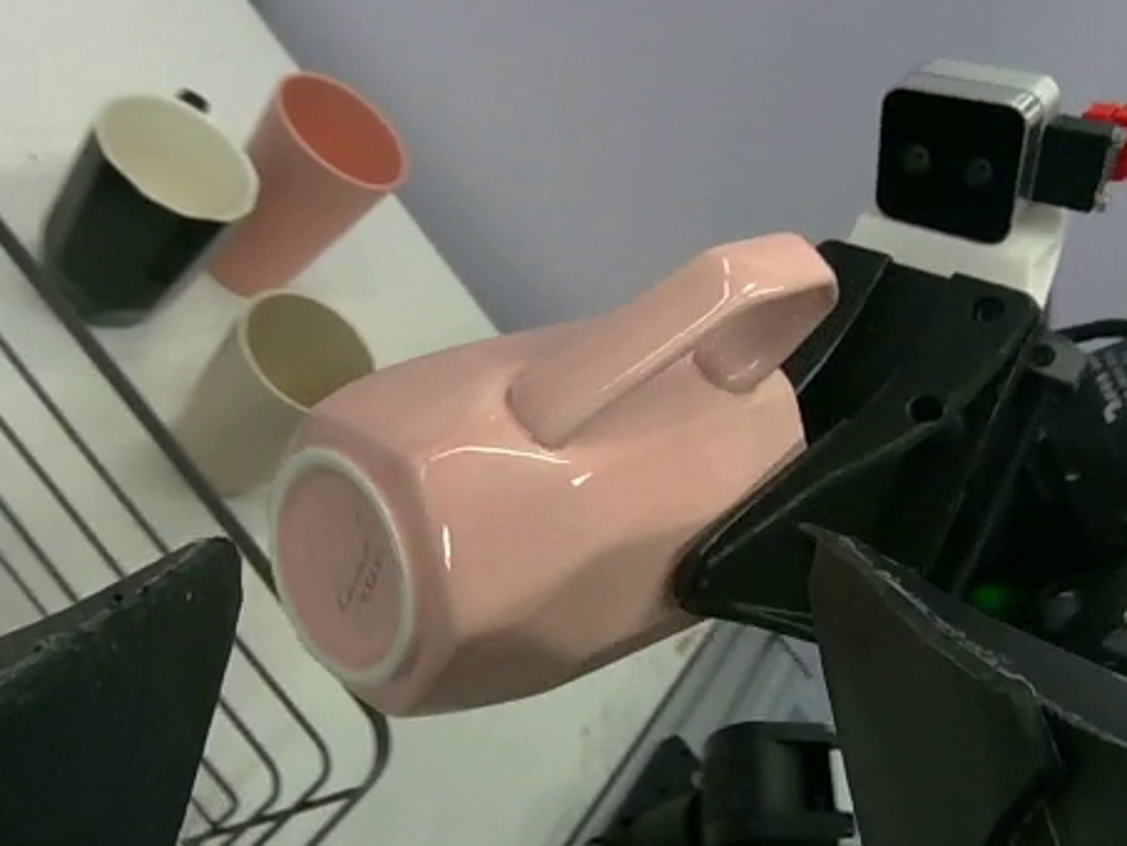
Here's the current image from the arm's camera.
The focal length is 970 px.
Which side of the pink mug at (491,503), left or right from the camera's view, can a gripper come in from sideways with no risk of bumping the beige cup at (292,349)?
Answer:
Right.
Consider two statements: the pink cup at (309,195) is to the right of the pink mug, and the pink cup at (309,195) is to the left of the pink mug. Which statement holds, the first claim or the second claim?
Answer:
The second claim.
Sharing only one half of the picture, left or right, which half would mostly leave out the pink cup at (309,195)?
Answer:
Right.
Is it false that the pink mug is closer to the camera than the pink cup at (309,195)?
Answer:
No.
